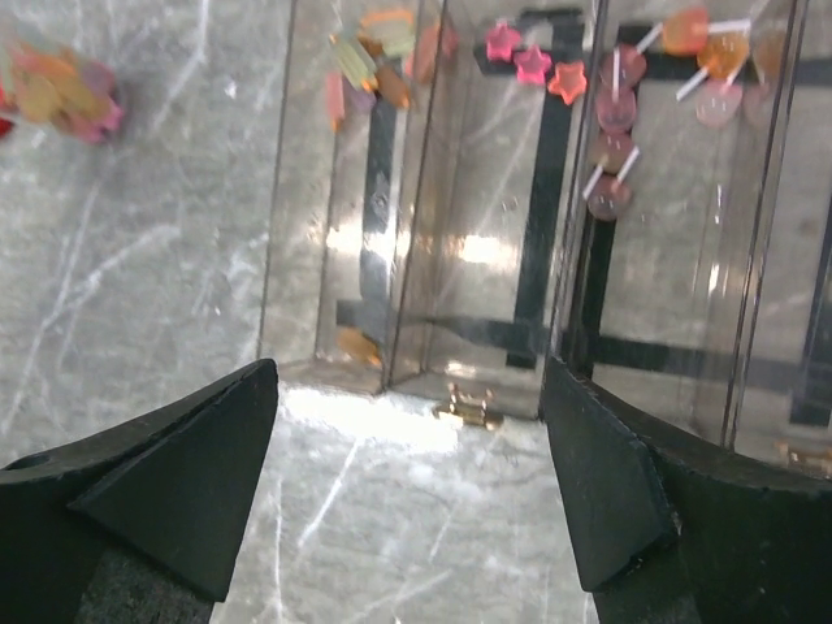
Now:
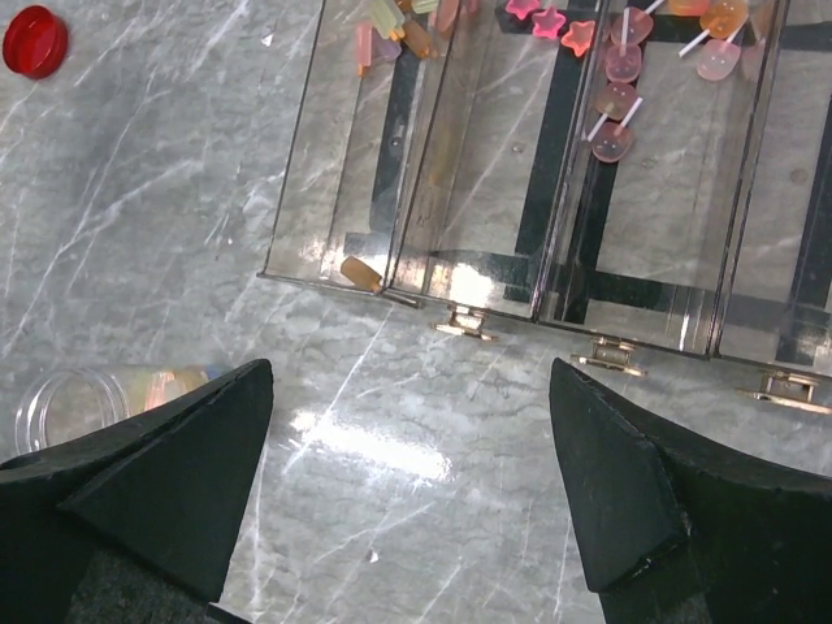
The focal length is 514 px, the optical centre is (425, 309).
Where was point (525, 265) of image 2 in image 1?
[526, 331]
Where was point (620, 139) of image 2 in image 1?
[617, 194]
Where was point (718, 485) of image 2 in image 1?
on the gripper
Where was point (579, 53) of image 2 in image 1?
[568, 101]
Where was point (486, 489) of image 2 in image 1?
[503, 556]
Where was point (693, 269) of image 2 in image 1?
[701, 330]
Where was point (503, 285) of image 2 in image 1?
[505, 352]
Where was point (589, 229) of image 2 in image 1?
[590, 290]
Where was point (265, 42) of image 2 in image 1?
[229, 92]
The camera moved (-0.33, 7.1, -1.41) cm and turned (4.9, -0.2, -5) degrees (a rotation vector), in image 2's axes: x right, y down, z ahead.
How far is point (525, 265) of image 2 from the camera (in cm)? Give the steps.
Match in image 1: (526, 331)
Lens distortion: small
Without the rotation = (526, 331) rotated by (-4.9, 0.2, 5) degrees = (524, 384)
Shift in y = 384 - 265 = 119 px
Pixels from centre = 384 - 309 = 75 px
Depth = (focal length × move down - pixels from centre × move ahead) / shift = (514 × 7.1 - 75 × (-1.41)) / 119 = (3649.4 - (-105.75)) / 119 = 3755.15 / 119 = 31.6 cm
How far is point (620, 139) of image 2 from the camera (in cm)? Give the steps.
Match in image 1: (617, 194)
Lens distortion: small
Without the rotation = (617, 194) rotated by (-4.9, 0.2, 5) degrees = (624, 256)
Shift in y = 256 - 139 = 117 px
Pixels from centre = 256 - 309 = -53 px
Depth = (focal length × move down - pixels from centre × move ahead) / shift = (514 × 7.1 - (-53) × (-1.41)) / 117 = (3649.4 - 74.73) / 117 = 3574.67 / 117 = 30.6 cm
